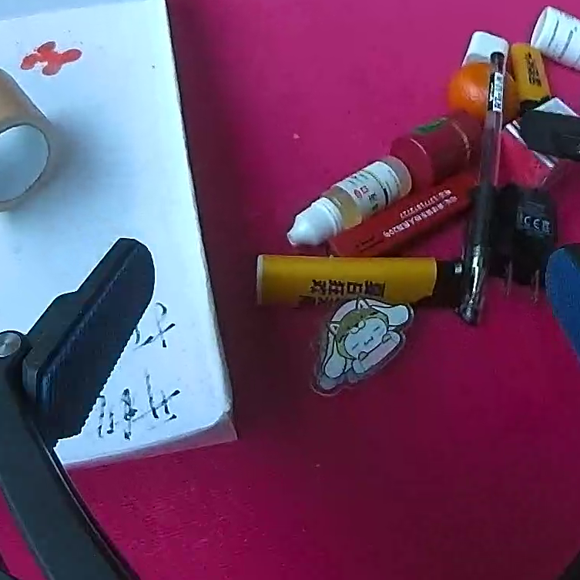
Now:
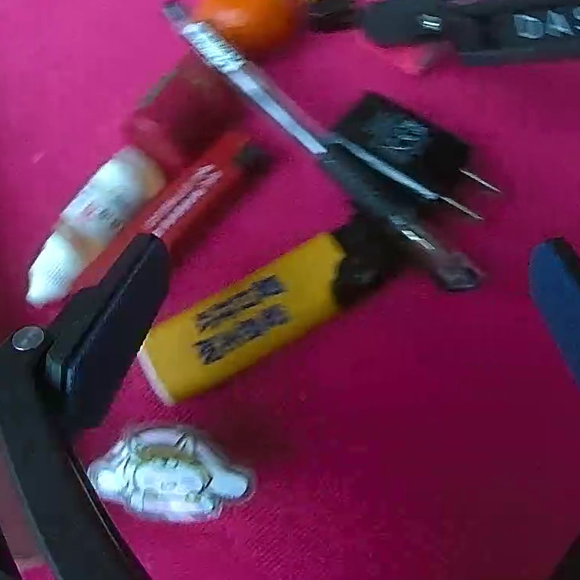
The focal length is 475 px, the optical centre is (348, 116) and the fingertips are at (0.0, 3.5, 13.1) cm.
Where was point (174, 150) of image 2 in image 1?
[430, 171]
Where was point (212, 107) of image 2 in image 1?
[460, 152]
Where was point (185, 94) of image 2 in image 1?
[447, 135]
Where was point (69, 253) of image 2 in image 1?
[334, 215]
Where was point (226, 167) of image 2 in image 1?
[460, 196]
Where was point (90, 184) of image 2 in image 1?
[363, 171]
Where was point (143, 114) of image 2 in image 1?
[414, 137]
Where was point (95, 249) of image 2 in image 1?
[355, 219]
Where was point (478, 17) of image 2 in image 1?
out of view
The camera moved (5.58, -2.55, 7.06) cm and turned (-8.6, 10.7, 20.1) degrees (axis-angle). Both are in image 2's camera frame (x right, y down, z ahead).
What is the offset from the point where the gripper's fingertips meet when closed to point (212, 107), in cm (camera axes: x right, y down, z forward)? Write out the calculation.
Match in image 1: (460, 152)
Lens distortion: small
Without the rotation = (460, 152) rotated by (8.6, -10.7, -20.1) degrees = (364, 57)
Disparity in x = 364 - 212 = 152 px
Pixels from centre = 364 - 348 = 16 px
Depth = (focal length * move right - pixels from centre * move ahead) / disparity = (475 * 5.58 - 16 * 7.06) / 152 = (2650.5 - 112.96) / 152 = 2537.54 / 152 = 16.7 cm
Right of the camera = (x - centre x) * depth / focal length = (212 - 348) * 16.7 / 475 = -4.8 cm
Down from the camera = (y - centre y) * depth / focal length = (107 - 116) * 16.7 / 475 = -0.3 cm
Offset = (right, down, depth) - fingertips = (-4.8, -0.3, 16.7) - (0.0, 3.5, 13.1) = (-4.8, -3.8, 3.6) cm
Is that point where the fingertips would close? no
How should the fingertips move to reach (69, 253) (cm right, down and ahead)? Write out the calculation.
Match in image 1: (334, 215)
Lens distortion: too large to triangulate
Estimated depth ≈ 12.3 cm
Right of the camera ≈ -8.5 cm
Down from the camera ≈ 4.2 cm
Offset = (right, down, depth) - fingertips = (-8.5, 4.2, 12.3) - (0.0, 3.5, 13.1) = (-8.5, 0.7, -0.8) cm
Is that point where the fingertips would close? no
